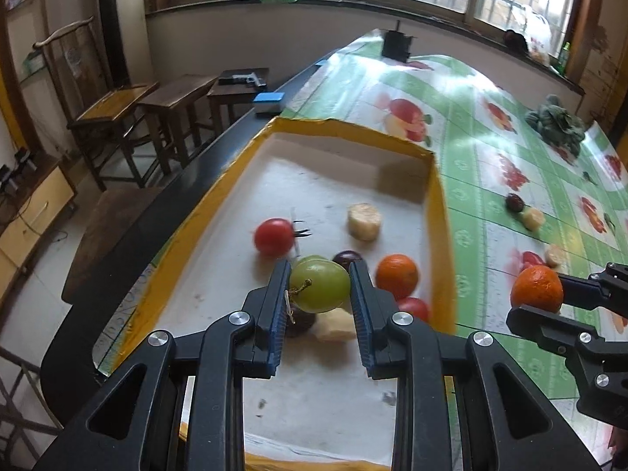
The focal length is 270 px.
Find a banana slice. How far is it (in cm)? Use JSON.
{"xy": [364, 222], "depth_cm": 22.8}
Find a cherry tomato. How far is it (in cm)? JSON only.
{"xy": [272, 236], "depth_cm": 19.8}
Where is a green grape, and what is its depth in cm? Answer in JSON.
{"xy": [318, 285], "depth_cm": 10.6}
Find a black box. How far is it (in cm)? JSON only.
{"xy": [395, 43], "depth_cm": 44.9}
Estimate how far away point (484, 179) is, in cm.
31.9
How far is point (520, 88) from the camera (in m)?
1.013
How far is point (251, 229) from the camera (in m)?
0.227
